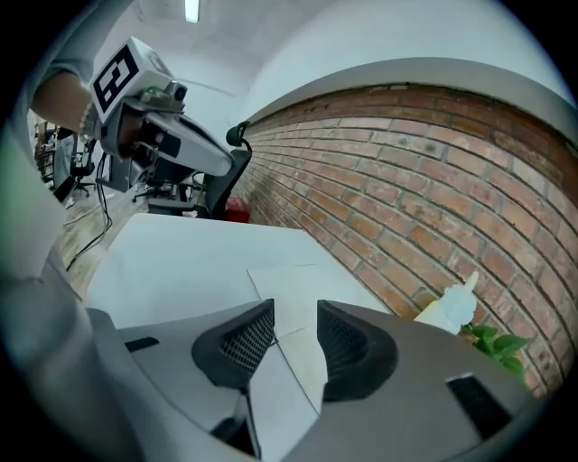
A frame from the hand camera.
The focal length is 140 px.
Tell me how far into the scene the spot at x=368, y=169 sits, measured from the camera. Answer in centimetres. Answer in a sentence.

The spot at x=368, y=169 lies at roughly 40.5 centimetres from the camera.

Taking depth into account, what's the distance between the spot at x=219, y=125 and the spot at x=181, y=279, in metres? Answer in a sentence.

The segment joining the spot at x=219, y=125 and the spot at x=181, y=279 has a length of 3.458 metres.

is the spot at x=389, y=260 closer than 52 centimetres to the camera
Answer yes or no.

yes

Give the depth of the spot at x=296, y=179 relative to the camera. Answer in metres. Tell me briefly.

The spot at x=296, y=179 is at a depth of 0.724 metres.

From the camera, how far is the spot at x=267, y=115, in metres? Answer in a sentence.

In camera coordinates, the spot at x=267, y=115 has a depth of 1.159 metres.

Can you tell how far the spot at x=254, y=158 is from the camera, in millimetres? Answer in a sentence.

From the lens, the spot at x=254, y=158 is about 1366 millimetres away.

